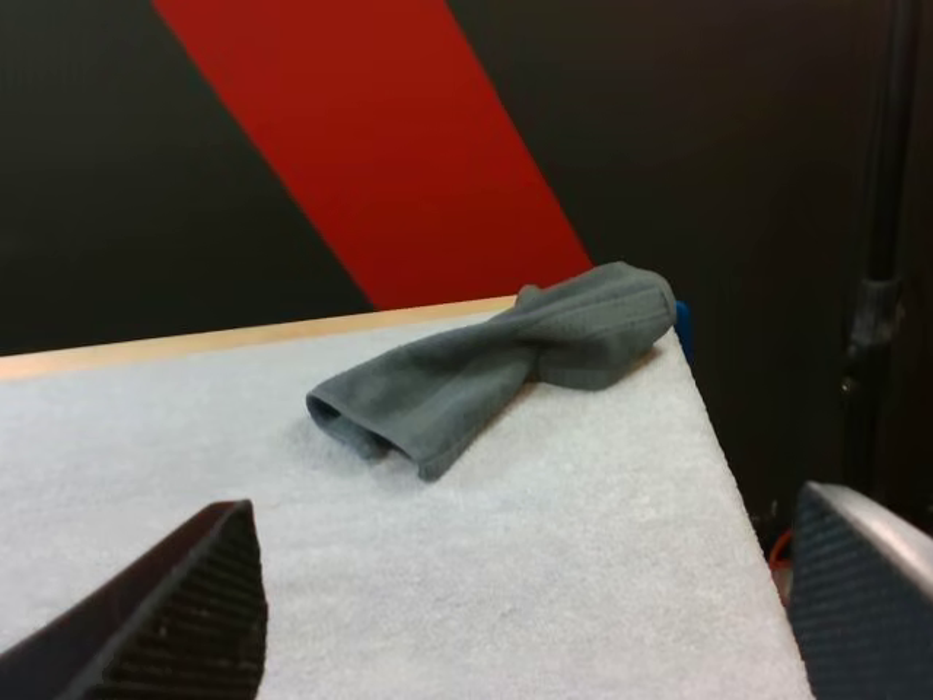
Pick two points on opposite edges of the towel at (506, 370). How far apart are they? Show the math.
Physical size ~ 28.6 cm
Opposite edges: (348, 445), (671, 294)
Size in the image = sqrt((671 - 348)**2 + (445 - 294)**2) = 357 px
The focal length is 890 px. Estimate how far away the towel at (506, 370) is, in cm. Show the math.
Distance from the camera = focal length * physical size / size in the image = 890 * 28.6 / 357 = 71.3 cm
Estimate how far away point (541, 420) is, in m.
0.681
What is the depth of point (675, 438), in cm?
64.4
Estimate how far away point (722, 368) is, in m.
1.223
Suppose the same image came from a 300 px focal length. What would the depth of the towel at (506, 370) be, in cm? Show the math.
Distance from the camera = focal length * physical size / size in the image = 300 * 28.6 / 357 = 24.0 cm
